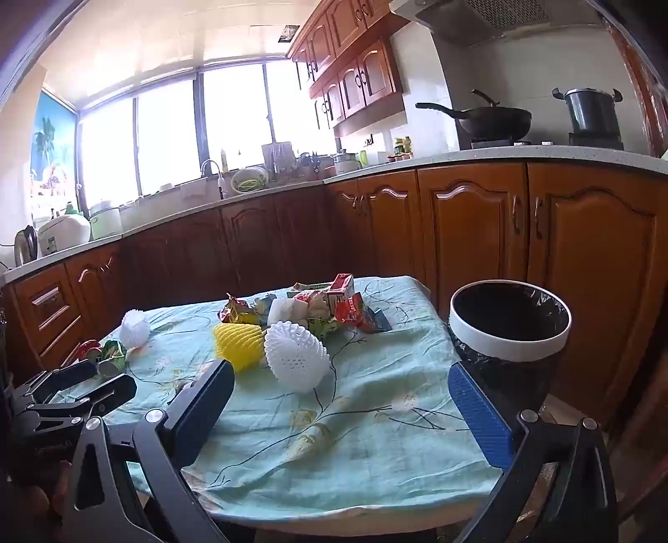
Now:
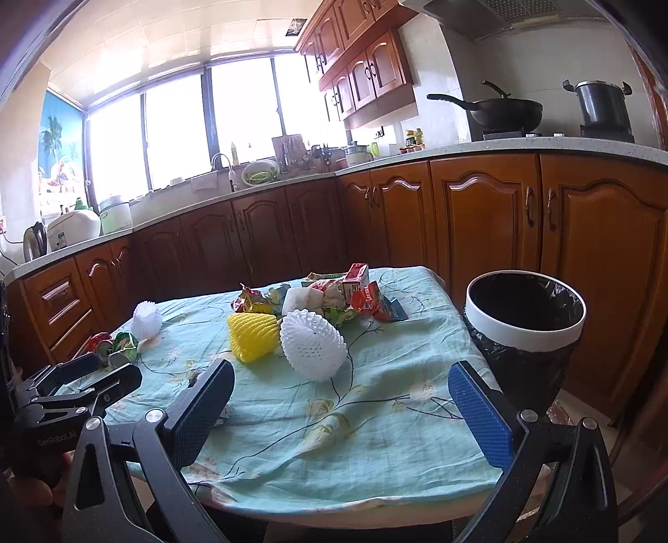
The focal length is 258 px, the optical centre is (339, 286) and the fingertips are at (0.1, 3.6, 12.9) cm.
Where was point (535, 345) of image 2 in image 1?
[519, 355]
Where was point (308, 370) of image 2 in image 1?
[291, 381]
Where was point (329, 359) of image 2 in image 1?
[313, 370]
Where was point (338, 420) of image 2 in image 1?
[321, 430]
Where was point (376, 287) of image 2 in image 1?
[360, 298]
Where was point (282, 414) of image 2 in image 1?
[267, 424]
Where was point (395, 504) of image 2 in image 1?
[377, 513]
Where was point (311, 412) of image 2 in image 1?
[295, 422]
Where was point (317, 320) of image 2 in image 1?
[300, 332]
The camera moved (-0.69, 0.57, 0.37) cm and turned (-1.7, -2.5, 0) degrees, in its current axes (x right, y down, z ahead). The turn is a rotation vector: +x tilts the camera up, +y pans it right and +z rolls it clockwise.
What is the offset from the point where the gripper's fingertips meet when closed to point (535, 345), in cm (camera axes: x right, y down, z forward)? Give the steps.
Match in image 1: (519, 355)
Lens distortion: too large to triangulate
Depth: about 23.3 cm
Right of the camera: about 23.2 cm
Down from the camera: about 6.9 cm
From the fingertips = (right, down, depth) - fingertips = (23.2, 6.9, 23.3) - (0.1, 3.6, 12.9) = (23.1, 3.3, 10.4) cm
Is that point where the fingertips would close? no
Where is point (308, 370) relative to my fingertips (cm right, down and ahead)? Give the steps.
Match in image 1: (291, 381)
Lens distortion: small
Without the rotation = (291, 381) rotated by (1.7, 2.5, 0) degrees = (303, 372)
Shift in x = 303 - 308 = -5 px, too small to triangulate
Depth: about 27.5 cm
Right of the camera: about -3.5 cm
Down from the camera: about 9.3 cm
From the fingertips = (right, down, depth) - fingertips = (-3.5, 9.3, 27.5) - (0.1, 3.6, 12.9) = (-3.6, 5.7, 14.6) cm
Is that point where the fingertips would close? no
